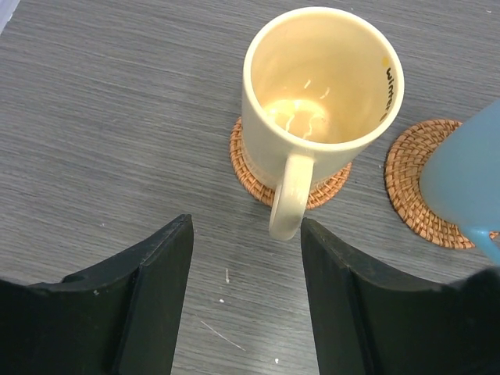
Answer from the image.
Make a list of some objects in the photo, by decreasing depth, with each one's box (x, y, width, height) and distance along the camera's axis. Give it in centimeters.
1. round woven coaster: [385, 120, 89, 129]; 24.5 cm
2. round woven coaster: [230, 117, 122, 92]; 23.4 cm
3. cream mug: [241, 7, 163, 234]; 20.3 cm
4. blue mug: [420, 100, 80, 165]; 18.6 cm

